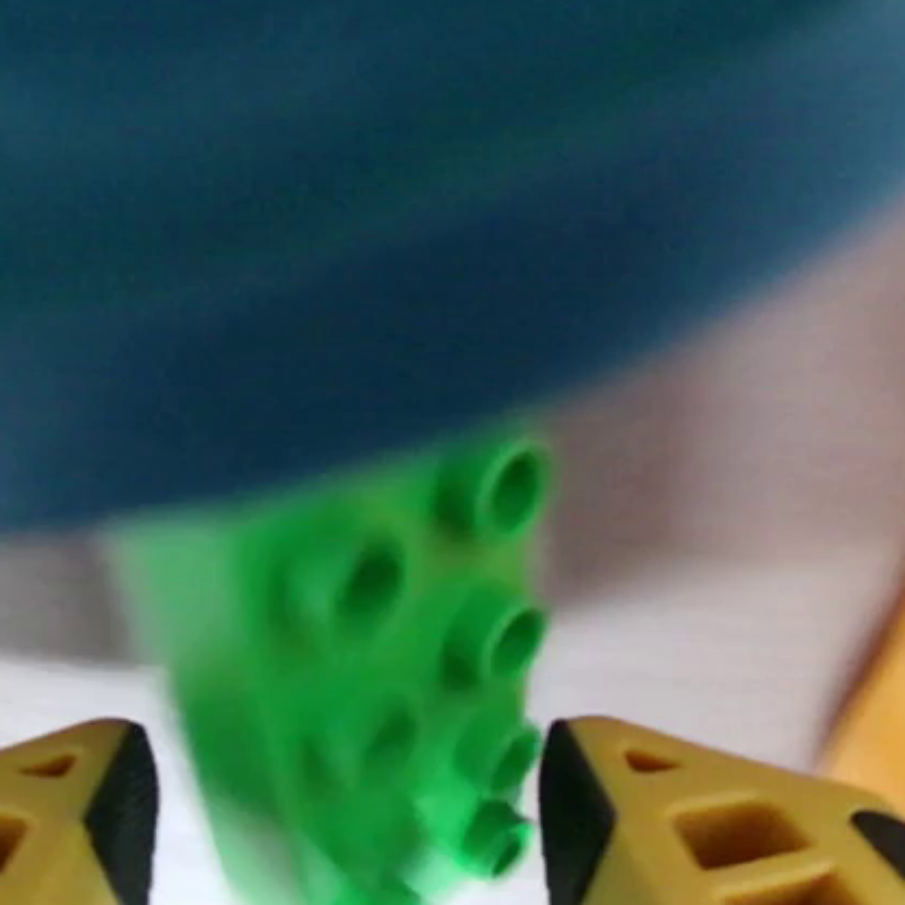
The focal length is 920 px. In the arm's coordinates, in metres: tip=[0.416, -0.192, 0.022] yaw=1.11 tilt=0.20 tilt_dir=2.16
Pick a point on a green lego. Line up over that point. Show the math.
Green lego: at (376, 712)
Spot straight below the gripper: (342, 781)
Offset right in the picture ~ 0.001 m
Offset up in the picture ~ 0.021 m
Picture right, in the arm's axes = (cos(yaw), sin(yaw)) = (cos(1.11), sin(1.11)) = (0.445, 0.896)
Picture up, in the arm's axes = (-sin(yaw), cos(yaw)) = (-0.896, 0.445)
Move = offset right * picture right + offset up * picture up = 0.001 * (0.445, 0.896) + 0.021 * (-0.896, 0.445) = (-0.018, 0.010) m
Goal = tip + move = (0.416, -0.192) + (-0.018, 0.010) = (0.398, -0.182) m
Length of the move = sqrt((-0.018)**2 + 0.010**2) = 0.021 m
Lined up before moving (within 0.02 m)? 0.021 >= 0.02, so no
